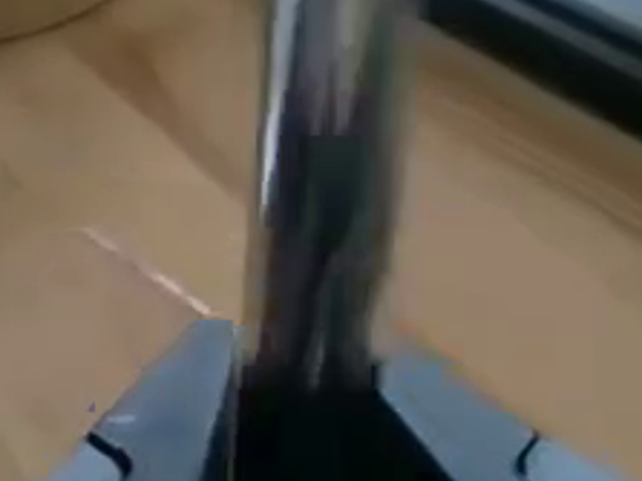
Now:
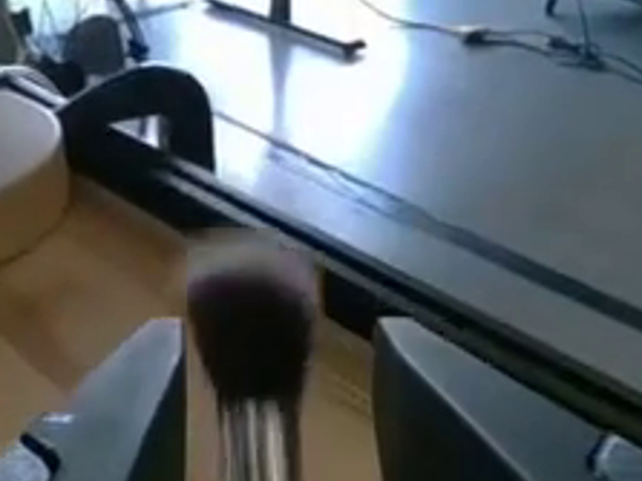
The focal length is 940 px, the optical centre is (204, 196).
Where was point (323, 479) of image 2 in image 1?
[455, 228]
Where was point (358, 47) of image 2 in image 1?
out of view
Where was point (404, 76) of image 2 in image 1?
out of view
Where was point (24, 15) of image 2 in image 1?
out of view
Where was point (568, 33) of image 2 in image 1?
out of view
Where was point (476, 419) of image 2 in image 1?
on the gripper
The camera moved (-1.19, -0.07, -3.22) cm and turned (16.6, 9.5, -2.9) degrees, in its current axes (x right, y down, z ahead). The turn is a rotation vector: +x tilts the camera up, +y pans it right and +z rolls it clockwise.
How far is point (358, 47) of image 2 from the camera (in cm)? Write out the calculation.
Match in image 1: out of view, so can't triangulate
Estimated depth ≈ 314.1 cm
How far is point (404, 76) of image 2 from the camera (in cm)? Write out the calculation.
Match in image 1: out of view, so can't triangulate
Estimated depth ≈ 295.8 cm
